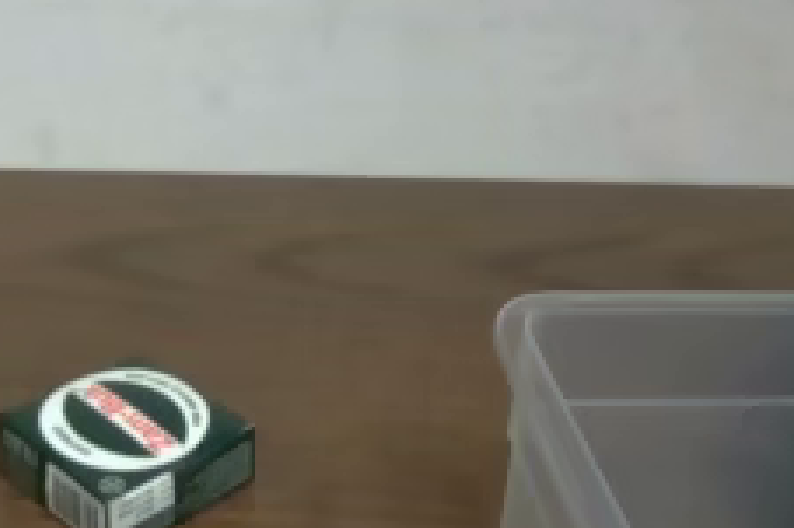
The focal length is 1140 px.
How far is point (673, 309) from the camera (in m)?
0.313
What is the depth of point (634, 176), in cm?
63.5
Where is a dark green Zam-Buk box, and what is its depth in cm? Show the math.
Pixel: (120, 449)
Edge pixels: (33, 496), (223, 407)
Size in pixels = sqrt((223 - 33)^2 + (496 - 407)^2) = 210 px
Real size ≈ 6.9 cm
Distance from the camera = focal length * real size / size in pixels = 1140 * 6.9 / 210 = 37.5 cm
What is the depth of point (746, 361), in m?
0.322
